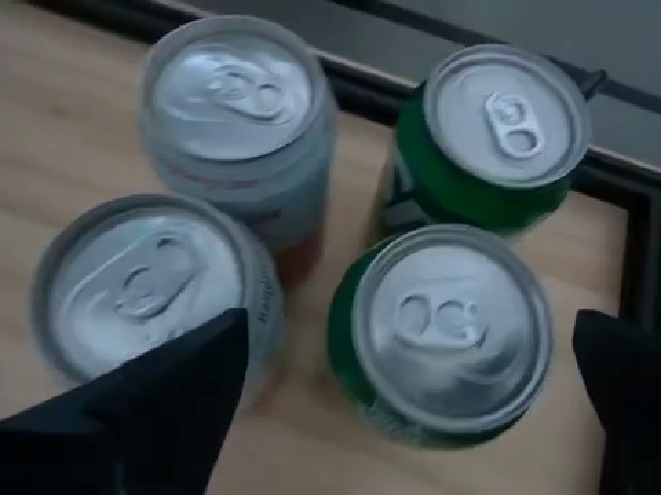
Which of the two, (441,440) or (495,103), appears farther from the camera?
(495,103)

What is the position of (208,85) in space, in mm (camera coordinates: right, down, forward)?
(-34, -46, 130)

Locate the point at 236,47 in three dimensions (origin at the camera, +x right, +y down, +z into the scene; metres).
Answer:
(-0.028, -0.060, 0.135)

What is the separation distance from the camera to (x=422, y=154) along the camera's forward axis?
0.13m

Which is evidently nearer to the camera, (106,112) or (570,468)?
(570,468)

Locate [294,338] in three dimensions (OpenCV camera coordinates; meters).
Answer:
(-0.018, 0.046, 0.228)

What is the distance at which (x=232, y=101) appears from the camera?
0.13 meters

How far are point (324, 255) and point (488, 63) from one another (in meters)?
0.13

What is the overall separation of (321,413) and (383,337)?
0.12 metres

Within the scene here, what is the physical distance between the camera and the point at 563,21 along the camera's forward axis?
148.8 cm

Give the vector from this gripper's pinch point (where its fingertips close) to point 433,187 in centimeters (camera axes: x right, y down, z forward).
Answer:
(1.3, -3.7, 2.5)

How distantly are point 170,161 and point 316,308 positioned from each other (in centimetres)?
12.6

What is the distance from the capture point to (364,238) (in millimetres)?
248

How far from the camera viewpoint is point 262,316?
123 millimetres

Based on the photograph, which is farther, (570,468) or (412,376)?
(570,468)

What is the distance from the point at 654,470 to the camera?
0.07m

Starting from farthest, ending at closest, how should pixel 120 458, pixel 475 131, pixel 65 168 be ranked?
1. pixel 65 168
2. pixel 475 131
3. pixel 120 458

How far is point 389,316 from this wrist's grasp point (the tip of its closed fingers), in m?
0.004

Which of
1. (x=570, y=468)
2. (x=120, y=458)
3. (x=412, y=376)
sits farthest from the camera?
(x=570, y=468)

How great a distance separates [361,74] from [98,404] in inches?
9.85

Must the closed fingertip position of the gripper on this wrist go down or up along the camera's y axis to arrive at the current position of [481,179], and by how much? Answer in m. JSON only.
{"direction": "up", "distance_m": 0.038}

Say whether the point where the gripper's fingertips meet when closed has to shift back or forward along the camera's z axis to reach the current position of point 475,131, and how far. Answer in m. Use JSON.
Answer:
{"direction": "forward", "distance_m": 0.021}

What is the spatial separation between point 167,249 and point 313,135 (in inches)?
2.09

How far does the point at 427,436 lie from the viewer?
0.11 metres

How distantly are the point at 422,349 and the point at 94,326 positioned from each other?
8.0 centimetres

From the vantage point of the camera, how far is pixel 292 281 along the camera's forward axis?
238 millimetres

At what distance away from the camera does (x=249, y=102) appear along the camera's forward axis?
0.13 meters
